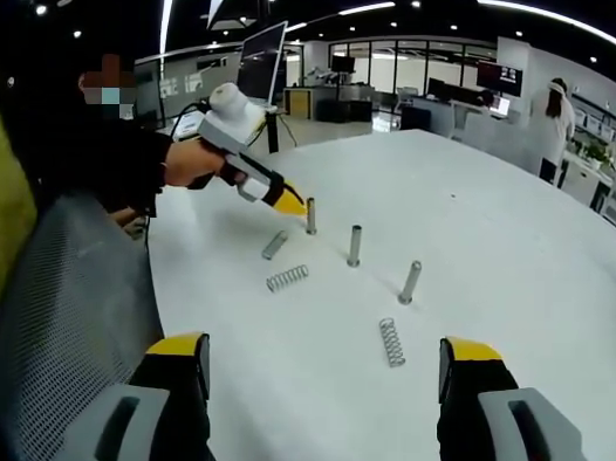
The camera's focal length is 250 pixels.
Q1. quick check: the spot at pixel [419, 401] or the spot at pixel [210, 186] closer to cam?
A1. the spot at pixel [419, 401]

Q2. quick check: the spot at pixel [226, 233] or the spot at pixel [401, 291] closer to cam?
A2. the spot at pixel [401, 291]

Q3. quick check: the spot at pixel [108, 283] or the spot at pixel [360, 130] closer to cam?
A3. the spot at pixel [108, 283]

